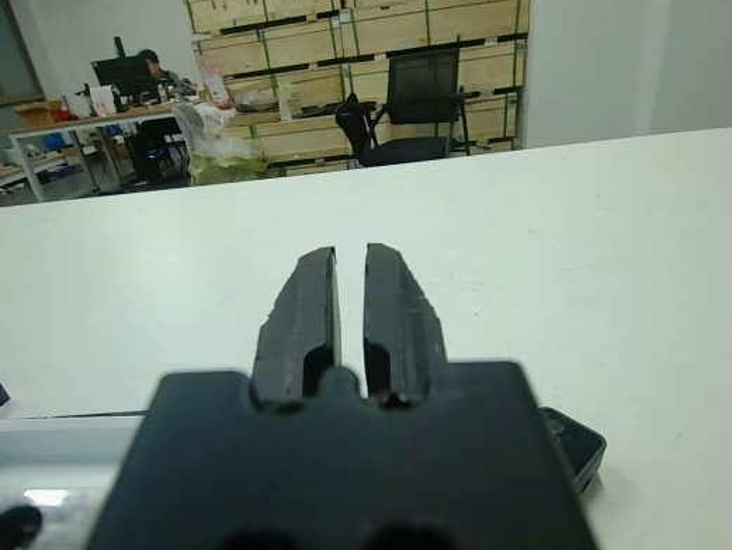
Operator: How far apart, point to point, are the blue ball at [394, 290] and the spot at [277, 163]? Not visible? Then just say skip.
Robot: skip
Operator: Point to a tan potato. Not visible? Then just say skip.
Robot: skip
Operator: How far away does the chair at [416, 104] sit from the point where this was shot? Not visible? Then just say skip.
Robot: 2.38 m
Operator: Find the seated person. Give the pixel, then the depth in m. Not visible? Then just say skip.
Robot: [148, 69], 3.52 m
